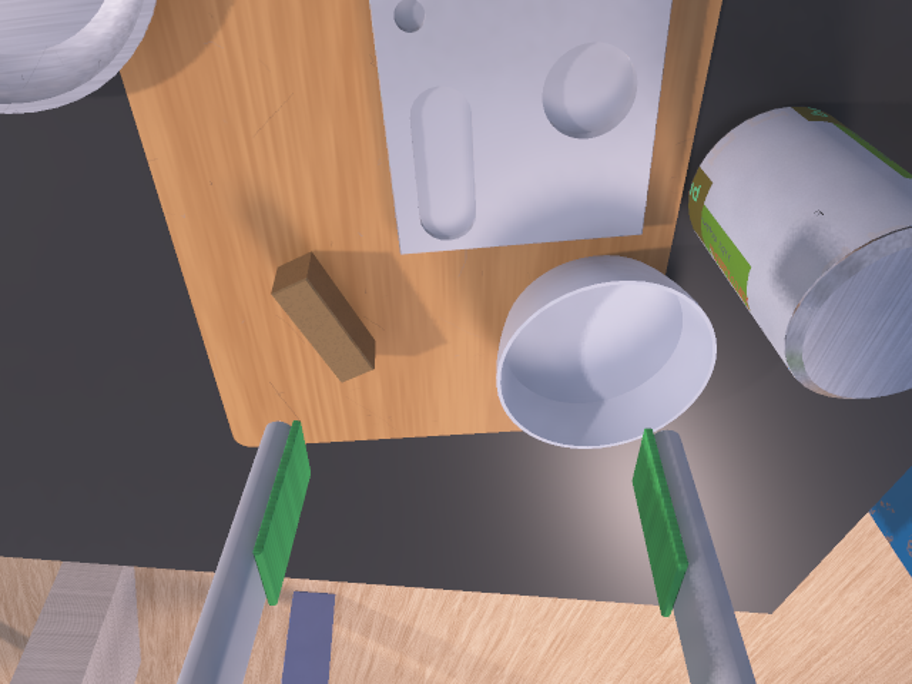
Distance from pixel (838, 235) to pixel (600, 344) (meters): 0.15 meters
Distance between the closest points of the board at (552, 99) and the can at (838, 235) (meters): 0.02 meters
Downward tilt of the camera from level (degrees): 51 deg
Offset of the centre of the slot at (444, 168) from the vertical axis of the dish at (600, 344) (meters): 0.12 meters
